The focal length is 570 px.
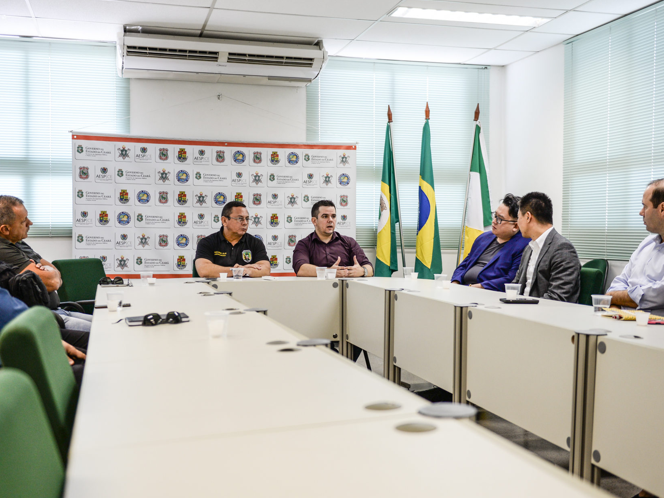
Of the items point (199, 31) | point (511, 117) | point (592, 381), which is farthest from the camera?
point (511, 117)

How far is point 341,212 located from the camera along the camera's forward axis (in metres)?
5.63

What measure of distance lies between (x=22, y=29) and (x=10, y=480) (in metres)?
5.31

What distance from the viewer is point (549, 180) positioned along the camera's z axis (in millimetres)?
5628

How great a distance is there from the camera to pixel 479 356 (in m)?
2.56

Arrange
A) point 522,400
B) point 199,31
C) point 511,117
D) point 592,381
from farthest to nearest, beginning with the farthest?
point 511,117 → point 199,31 → point 522,400 → point 592,381

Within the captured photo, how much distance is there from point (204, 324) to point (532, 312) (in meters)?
1.37

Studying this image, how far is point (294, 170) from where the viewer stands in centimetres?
555

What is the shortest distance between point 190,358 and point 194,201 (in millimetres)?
3949

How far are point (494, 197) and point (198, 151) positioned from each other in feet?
10.6

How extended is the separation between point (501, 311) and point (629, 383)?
73 cm

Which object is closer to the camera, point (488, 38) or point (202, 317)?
point (202, 317)

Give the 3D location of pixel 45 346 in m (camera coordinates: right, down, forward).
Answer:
(-0.62, 0.21, 1.22)

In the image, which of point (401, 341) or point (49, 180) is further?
point (49, 180)

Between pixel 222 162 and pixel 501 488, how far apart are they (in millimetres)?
4923

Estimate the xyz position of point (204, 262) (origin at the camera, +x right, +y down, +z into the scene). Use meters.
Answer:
(-0.98, 0.10, 4.33)

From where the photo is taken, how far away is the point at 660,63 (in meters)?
4.41

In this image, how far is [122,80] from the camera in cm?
531

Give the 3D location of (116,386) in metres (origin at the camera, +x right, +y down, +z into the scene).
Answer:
(-0.49, 0.31, 1.27)

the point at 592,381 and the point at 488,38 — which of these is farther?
the point at 488,38

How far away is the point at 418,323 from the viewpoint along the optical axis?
10.1 feet

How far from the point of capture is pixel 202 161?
17.5ft

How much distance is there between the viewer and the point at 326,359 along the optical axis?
1.52m
